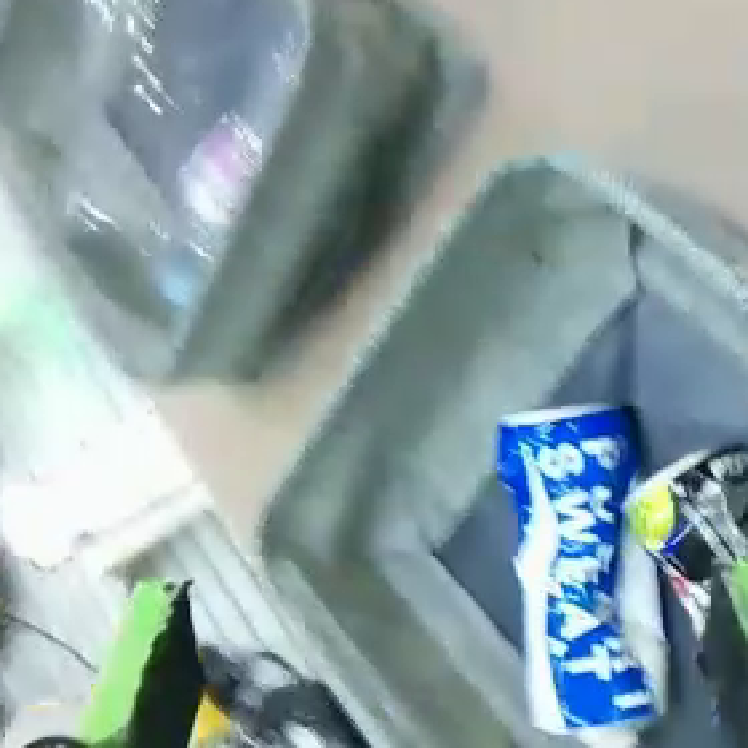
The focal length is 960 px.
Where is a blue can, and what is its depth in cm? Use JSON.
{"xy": [581, 570], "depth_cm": 34.6}
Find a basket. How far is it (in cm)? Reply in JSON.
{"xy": [383, 434], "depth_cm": 41.6}
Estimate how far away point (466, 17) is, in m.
0.46
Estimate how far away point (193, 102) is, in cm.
57.1
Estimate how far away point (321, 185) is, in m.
0.43
